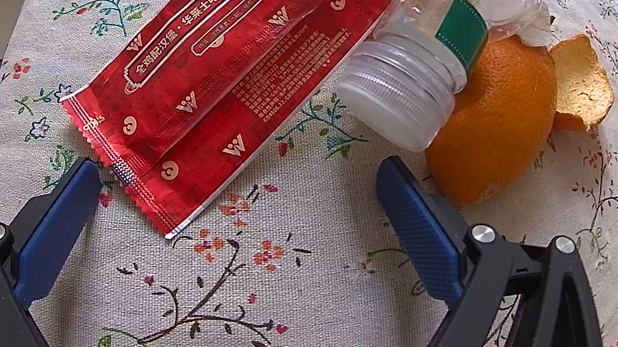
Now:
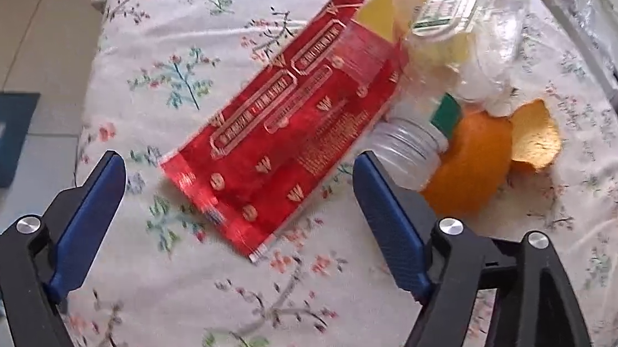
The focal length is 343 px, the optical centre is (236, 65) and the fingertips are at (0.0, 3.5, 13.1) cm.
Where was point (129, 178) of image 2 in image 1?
[34, 124]
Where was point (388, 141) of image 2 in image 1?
[377, 68]
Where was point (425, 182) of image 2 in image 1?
[433, 135]
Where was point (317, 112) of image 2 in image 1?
[269, 28]
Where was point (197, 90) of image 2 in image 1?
[128, 15]
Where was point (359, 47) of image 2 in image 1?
out of view
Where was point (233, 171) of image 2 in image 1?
[150, 111]
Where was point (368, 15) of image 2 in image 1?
out of view
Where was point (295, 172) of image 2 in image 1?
[238, 116]
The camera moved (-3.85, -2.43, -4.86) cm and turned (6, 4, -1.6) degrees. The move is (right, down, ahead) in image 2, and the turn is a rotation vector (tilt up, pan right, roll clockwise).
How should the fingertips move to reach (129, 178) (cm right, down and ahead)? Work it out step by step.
Same point in image 1: (34, 124)
Lens distortion: too large to triangulate
Estimated depth: about 16.4 cm
Right of the camera: about -5.5 cm
Down from the camera: about 5.9 cm
Offset = (right, down, depth) - fingertips = (-5.5, 5.9, 16.4) - (0.0, 3.5, 13.1) = (-5.5, 2.4, 3.3) cm
If I closed now, would that point be between the fingertips? no
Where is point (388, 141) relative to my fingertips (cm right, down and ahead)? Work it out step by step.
Same point in image 1: (377, 68)
Lens distortion: too large to triangulate
Estimated depth: about 14.8 cm
Right of the camera: about 7.2 cm
Down from the camera: about 3.6 cm
Offset = (right, down, depth) - fingertips = (7.2, 3.6, 14.8) - (0.0, 3.5, 13.1) = (7.2, 0.1, 1.7) cm
If I closed now, would that point be between the fingertips? no
